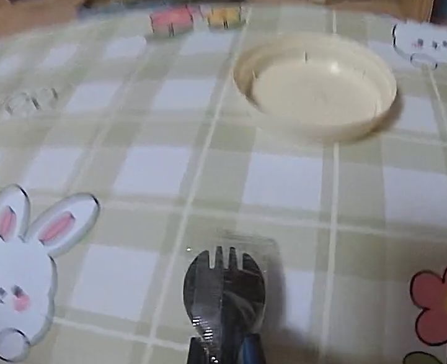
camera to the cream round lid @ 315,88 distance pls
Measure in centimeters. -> Roughly 21.8 cm from the viewpoint.
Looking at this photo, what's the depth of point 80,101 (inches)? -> Estimated at 9.6 in.
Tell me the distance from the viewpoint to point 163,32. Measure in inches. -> 11.3 in, roughly.
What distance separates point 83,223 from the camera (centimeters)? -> Roughly 17.6 cm from the viewpoint.
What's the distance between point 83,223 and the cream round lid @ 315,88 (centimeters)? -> I'd say 14.9 cm.
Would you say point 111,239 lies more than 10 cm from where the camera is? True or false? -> true
